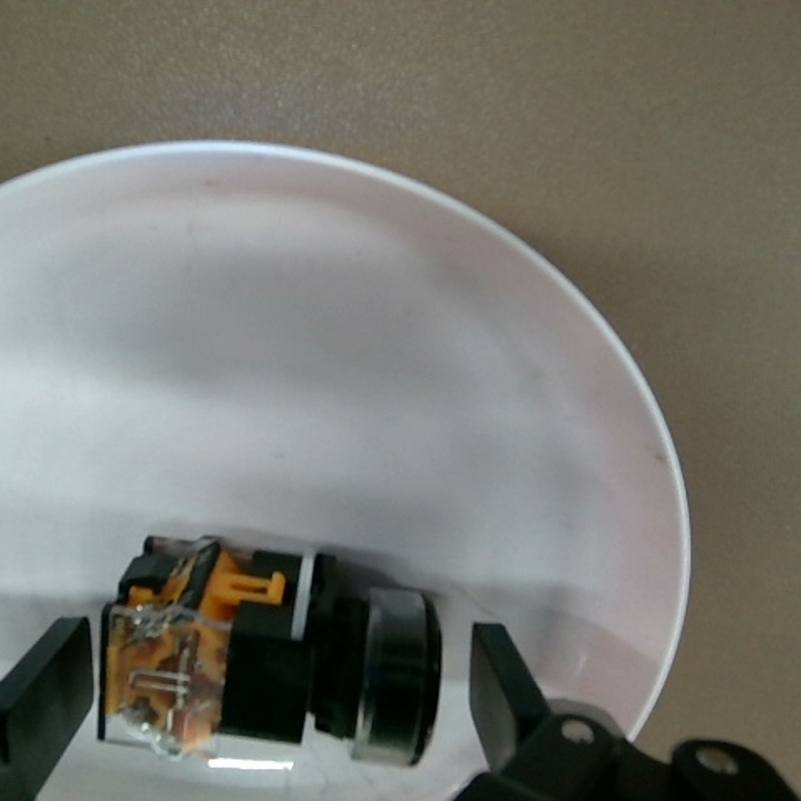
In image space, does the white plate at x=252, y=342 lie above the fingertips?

yes

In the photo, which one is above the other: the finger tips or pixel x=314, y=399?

pixel x=314, y=399

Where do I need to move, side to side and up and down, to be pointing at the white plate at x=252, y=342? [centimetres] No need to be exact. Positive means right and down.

(0, -8)

